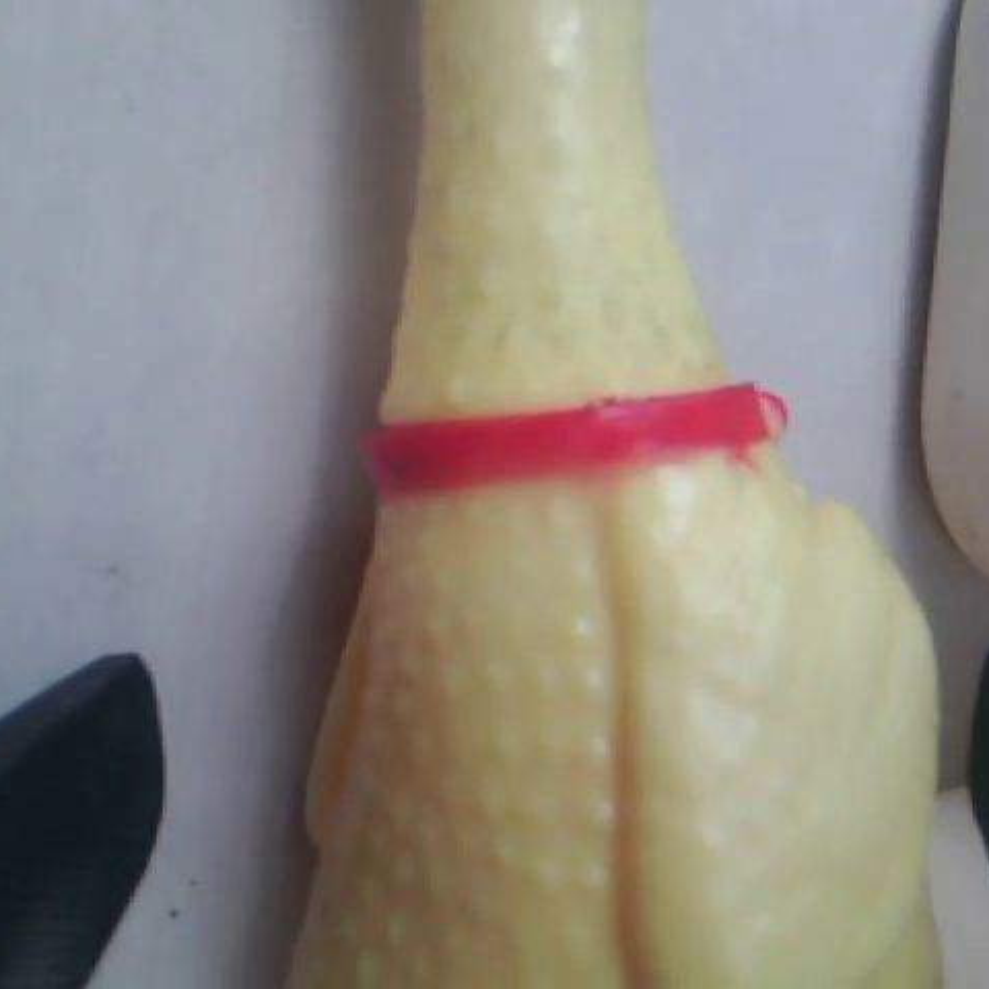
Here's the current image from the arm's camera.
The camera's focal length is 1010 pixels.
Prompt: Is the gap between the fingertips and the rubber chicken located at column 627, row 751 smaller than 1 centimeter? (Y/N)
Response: N

